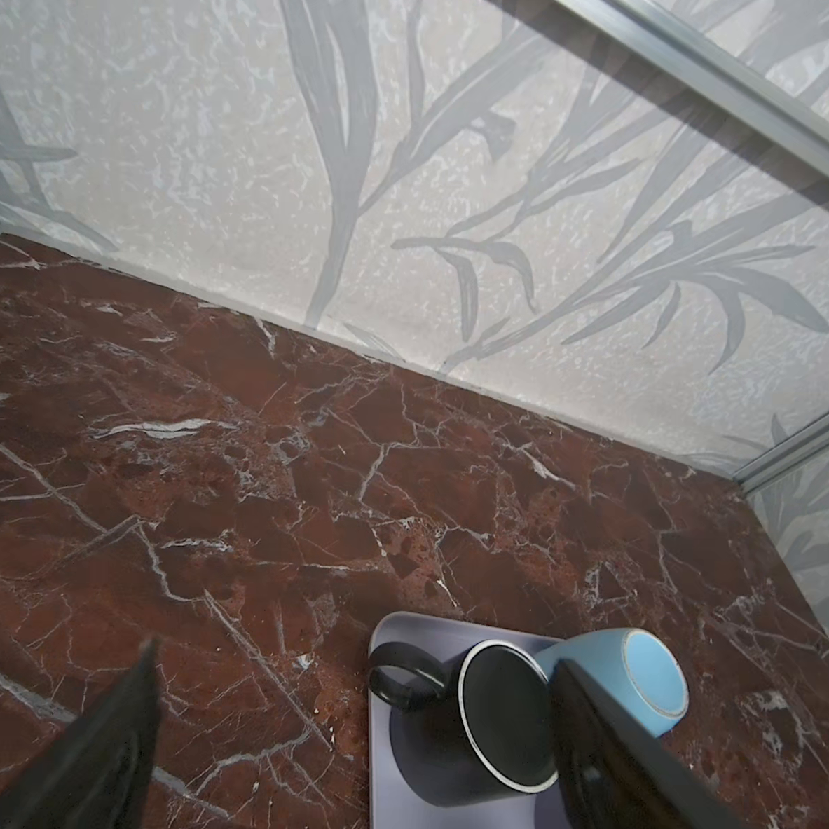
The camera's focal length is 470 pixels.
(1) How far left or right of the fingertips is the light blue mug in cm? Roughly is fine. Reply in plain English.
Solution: That's 20 cm to the right.
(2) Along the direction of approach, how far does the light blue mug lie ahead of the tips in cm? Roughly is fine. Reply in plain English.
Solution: Close to 17 cm.
